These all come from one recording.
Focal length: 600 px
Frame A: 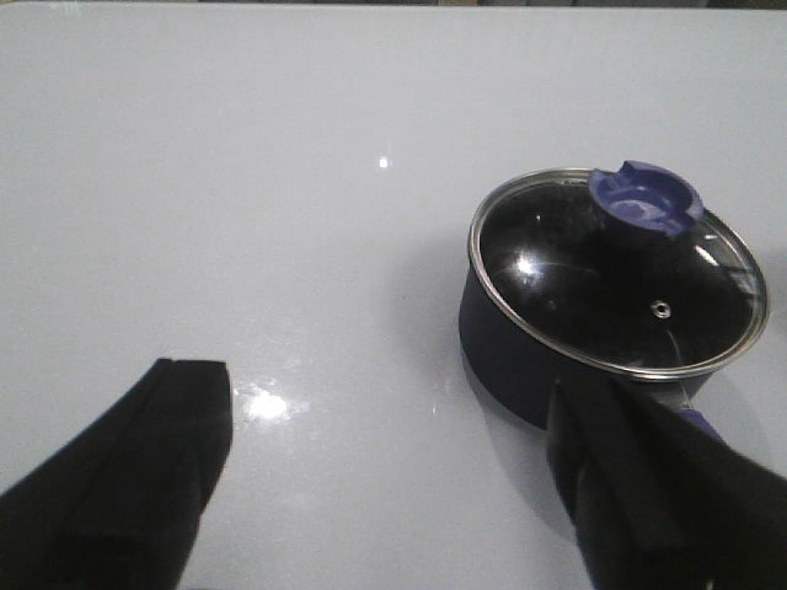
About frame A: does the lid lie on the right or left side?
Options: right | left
right
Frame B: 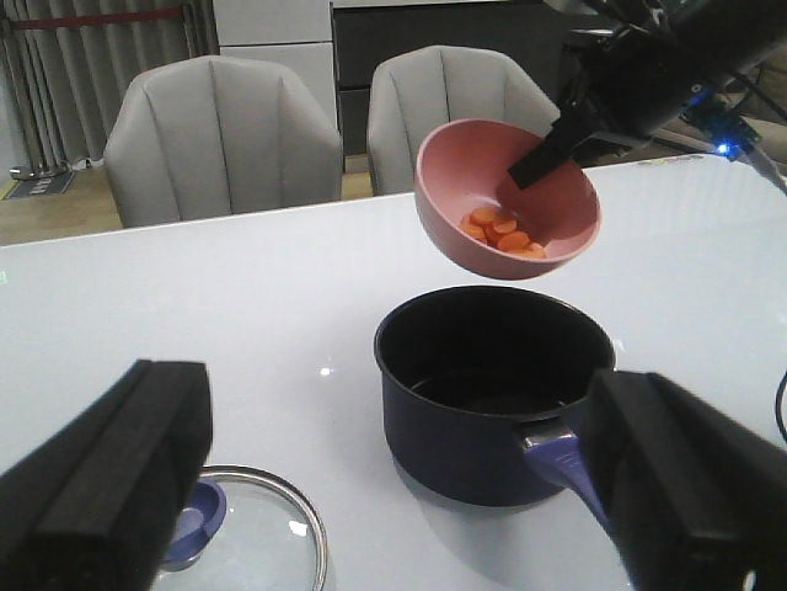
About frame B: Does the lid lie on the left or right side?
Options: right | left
left
